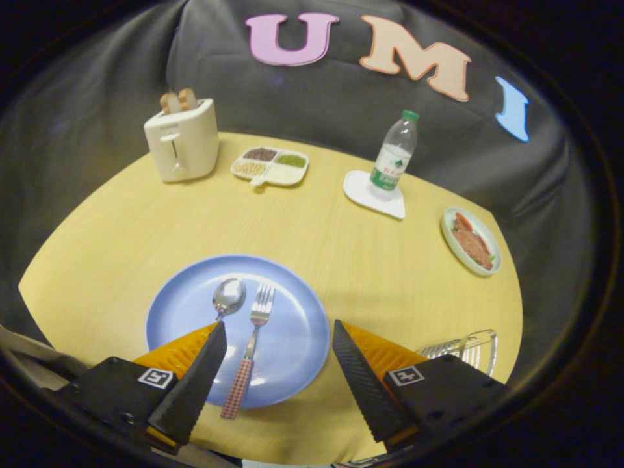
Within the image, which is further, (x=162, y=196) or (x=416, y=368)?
(x=162, y=196)

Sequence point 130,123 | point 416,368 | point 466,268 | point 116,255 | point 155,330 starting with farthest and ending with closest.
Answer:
point 130,123
point 466,268
point 116,255
point 155,330
point 416,368

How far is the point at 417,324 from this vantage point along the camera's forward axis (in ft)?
0.814

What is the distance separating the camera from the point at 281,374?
0.569 ft

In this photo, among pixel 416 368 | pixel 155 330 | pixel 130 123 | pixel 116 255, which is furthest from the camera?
pixel 130 123

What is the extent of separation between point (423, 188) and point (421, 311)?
404 mm

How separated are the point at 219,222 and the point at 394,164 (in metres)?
0.340

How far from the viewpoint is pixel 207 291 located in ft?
0.735

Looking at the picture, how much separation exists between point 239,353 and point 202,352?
0.406 feet

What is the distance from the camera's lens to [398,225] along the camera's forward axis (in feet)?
1.271

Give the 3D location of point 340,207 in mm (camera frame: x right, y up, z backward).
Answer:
(54, 58, -395)

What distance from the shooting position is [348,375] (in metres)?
0.097

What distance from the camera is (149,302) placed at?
0.205 metres

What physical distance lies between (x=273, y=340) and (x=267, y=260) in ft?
0.360

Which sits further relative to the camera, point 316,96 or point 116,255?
point 316,96

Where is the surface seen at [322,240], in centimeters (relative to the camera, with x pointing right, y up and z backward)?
(1.7, -1.1, -32.8)

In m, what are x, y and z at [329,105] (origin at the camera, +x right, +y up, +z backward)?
(0.067, 0.445, -0.534)

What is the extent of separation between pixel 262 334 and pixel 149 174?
0.507m

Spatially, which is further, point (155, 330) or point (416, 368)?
point (155, 330)

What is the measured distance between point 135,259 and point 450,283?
52.4 centimetres

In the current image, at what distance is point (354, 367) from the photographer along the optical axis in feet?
0.300

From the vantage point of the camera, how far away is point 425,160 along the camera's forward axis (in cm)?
58.0

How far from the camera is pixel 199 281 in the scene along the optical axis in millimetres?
228
